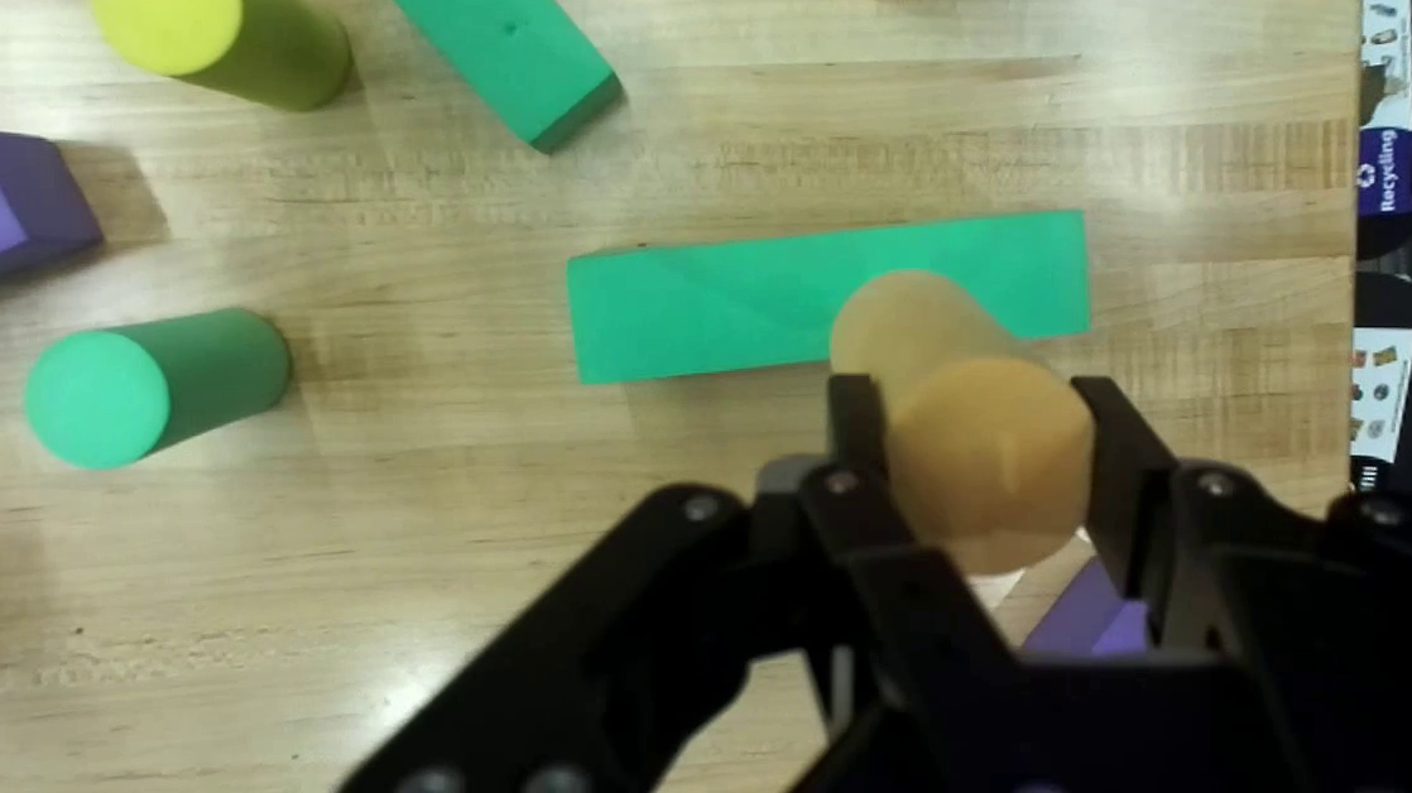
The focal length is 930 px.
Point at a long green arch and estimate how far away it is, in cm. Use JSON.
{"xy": [709, 315], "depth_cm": 26.4}
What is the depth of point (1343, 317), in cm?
36.7
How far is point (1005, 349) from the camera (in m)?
0.151
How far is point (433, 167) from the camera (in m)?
0.326
